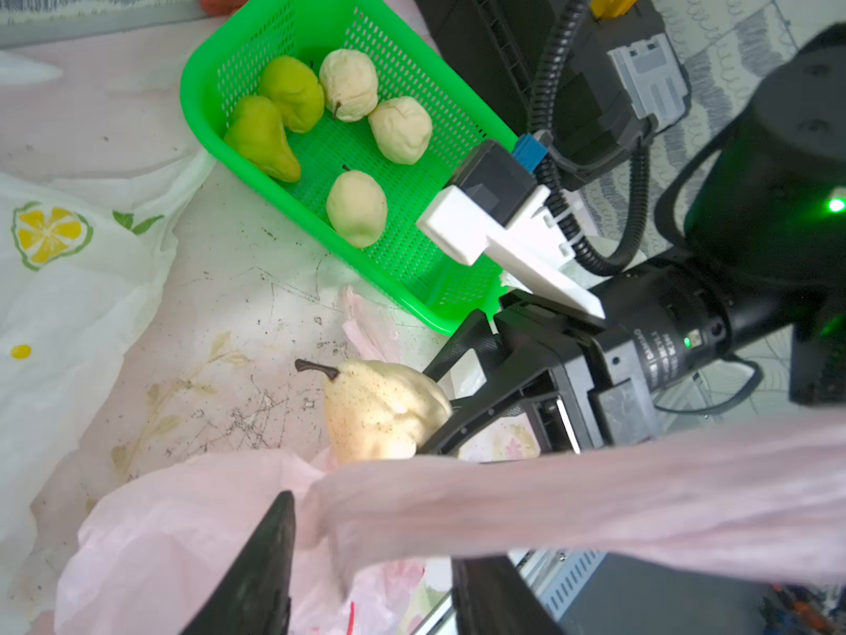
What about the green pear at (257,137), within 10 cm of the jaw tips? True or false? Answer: False
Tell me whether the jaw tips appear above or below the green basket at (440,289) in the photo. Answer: Below
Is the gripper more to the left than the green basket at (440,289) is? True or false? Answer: True
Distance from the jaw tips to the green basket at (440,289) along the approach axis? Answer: About 37.2 cm
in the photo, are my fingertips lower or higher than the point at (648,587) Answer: Higher
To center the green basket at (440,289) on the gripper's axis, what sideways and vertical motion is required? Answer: Right 9.2 cm / down 10.5 cm
